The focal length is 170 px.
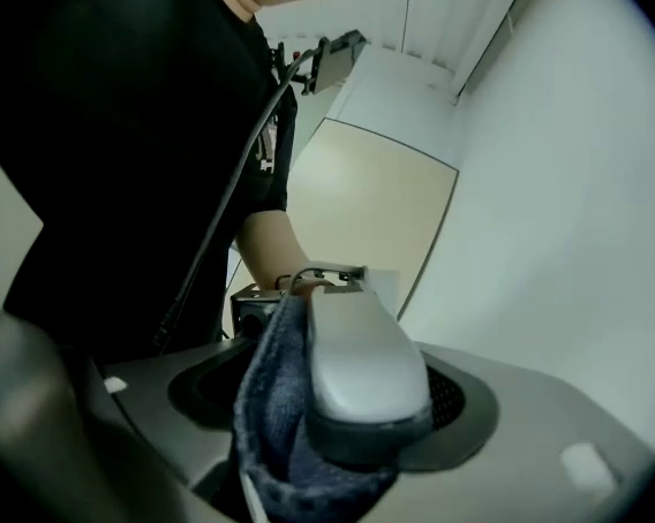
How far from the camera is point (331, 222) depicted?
2.940ft

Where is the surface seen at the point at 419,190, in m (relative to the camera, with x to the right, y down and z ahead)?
(0.494, -0.381, 0.831)

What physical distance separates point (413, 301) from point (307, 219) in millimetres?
677

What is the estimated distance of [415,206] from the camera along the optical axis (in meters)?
0.83

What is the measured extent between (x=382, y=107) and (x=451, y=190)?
0.99 metres

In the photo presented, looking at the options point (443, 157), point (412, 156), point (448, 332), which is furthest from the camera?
point (443, 157)

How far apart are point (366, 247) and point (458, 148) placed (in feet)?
3.33

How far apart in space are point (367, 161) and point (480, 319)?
0.90 m

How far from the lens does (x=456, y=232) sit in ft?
2.06

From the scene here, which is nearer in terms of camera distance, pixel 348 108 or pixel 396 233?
pixel 396 233

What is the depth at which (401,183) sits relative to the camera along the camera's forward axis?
848mm

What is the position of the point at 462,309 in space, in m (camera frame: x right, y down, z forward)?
(0.383, 0.139, 0.413)

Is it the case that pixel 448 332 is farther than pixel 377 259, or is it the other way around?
pixel 377 259

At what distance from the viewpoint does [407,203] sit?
841 mm

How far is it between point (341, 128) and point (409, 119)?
2.326ft

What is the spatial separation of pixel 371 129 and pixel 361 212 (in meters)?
0.88

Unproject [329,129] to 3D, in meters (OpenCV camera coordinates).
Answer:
(0.008, -0.811, 0.912)

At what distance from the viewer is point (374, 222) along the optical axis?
2.838 ft

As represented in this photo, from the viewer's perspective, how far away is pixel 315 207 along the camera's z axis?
0.91 meters

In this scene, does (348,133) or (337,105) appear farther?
(337,105)

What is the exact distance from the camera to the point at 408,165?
0.84 meters

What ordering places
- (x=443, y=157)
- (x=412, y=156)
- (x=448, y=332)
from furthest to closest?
(x=443, y=157)
(x=412, y=156)
(x=448, y=332)

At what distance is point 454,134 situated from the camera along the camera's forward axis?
37.93 inches
